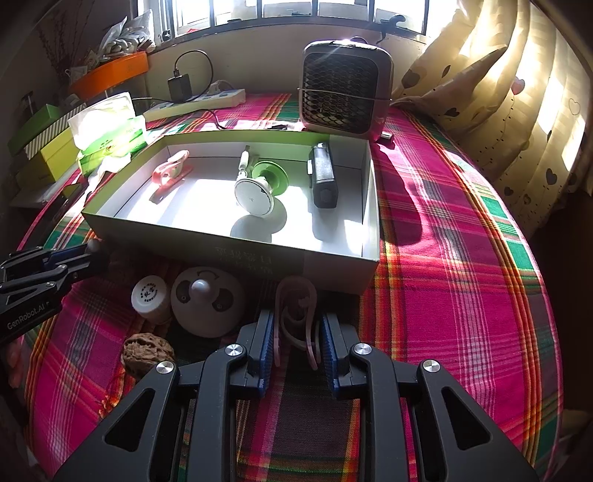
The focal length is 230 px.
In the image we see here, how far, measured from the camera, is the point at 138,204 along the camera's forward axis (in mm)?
192

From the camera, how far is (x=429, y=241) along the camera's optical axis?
16.3 cm

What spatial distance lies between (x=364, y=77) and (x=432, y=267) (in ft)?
0.694

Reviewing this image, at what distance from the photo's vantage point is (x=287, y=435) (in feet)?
0.280

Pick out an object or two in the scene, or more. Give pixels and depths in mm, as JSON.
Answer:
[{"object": "pink looped strap", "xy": [293, 297], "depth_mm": 121}, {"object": "walnut", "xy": [148, 352], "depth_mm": 87}, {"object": "small fan heater", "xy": [345, 85], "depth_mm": 212}, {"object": "white capped jar", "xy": [150, 297], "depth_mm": 113}]

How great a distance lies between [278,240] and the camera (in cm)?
16.1

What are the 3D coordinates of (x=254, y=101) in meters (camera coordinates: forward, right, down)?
(0.422, -0.089, -0.326)

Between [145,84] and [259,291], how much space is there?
2.600ft

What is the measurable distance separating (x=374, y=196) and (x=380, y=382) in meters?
0.116

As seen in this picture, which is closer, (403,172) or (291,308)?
(291,308)

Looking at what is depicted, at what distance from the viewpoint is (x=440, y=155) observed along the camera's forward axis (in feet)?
0.890

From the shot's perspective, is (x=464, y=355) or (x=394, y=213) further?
(x=394, y=213)

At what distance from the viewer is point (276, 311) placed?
0.112m

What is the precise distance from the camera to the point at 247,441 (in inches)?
3.24

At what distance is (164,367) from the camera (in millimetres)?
65

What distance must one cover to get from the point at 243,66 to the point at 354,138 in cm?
50.5

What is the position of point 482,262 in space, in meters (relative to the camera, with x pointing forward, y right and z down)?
(0.148, 0.164, 0.012)

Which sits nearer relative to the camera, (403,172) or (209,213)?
(209,213)
